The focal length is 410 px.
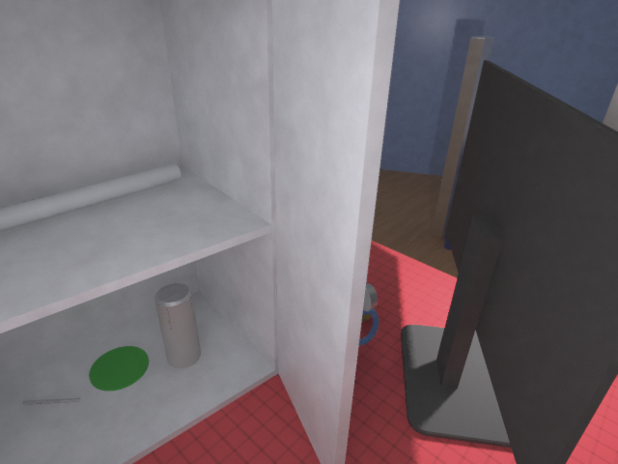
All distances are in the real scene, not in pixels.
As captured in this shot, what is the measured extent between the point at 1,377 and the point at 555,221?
30.50 inches

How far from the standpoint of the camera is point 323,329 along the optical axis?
0.43m

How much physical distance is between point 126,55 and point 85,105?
0.09m

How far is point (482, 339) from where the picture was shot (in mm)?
542

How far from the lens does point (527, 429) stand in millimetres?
391

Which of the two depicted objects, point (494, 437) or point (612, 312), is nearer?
point (612, 312)

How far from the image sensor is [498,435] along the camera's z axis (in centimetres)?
56.3

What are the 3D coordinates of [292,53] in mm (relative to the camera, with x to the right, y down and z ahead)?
(-15, -163, 375)

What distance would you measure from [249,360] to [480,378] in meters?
0.37

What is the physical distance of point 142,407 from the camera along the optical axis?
1.922ft

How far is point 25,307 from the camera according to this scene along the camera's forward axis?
0.37m

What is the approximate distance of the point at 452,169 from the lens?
2198mm

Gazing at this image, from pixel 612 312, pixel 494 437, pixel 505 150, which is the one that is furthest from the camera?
pixel 494 437

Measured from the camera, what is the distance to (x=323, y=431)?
49.6 centimetres

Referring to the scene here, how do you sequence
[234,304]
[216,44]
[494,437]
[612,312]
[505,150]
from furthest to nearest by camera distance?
[234,304] → [494,437] → [505,150] → [216,44] → [612,312]

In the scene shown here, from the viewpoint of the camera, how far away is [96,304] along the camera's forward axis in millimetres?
685

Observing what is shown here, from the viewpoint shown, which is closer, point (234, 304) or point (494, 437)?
point (494, 437)

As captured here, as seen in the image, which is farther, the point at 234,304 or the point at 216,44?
the point at 234,304

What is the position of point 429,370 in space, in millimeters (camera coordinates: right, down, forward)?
(194, 223, 659)

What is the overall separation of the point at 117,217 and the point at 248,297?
226 mm

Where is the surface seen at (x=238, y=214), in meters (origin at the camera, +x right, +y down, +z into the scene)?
(-0.092, -0.024, 0.539)

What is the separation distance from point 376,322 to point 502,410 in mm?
242

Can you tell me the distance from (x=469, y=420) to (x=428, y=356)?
122 mm
